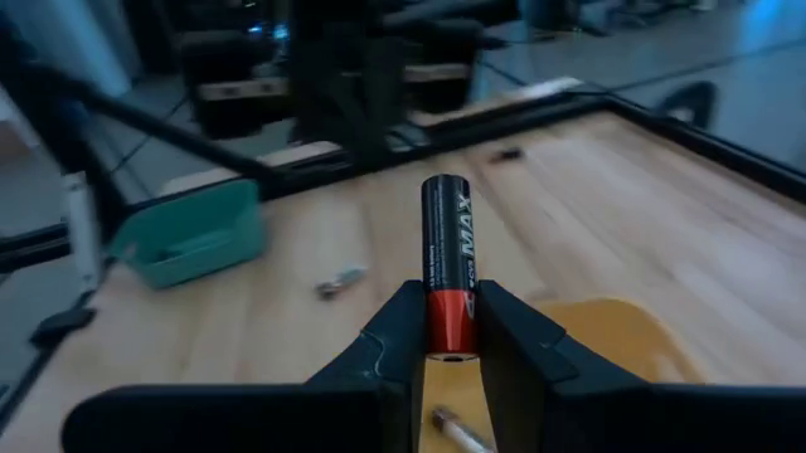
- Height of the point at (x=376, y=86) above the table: 19.7 cm
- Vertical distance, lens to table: 26.3 cm
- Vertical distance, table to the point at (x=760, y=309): 0.0 cm
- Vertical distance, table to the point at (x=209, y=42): 23.8 cm
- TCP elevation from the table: 18.3 cm
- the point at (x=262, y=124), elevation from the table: 18.4 cm
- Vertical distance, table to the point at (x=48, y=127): 16.5 cm
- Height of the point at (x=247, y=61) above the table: 22.3 cm
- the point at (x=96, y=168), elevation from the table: 10.4 cm
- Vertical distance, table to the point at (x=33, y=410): 0.0 cm
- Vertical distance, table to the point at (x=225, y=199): 4.2 cm
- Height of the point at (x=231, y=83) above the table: 21.4 cm
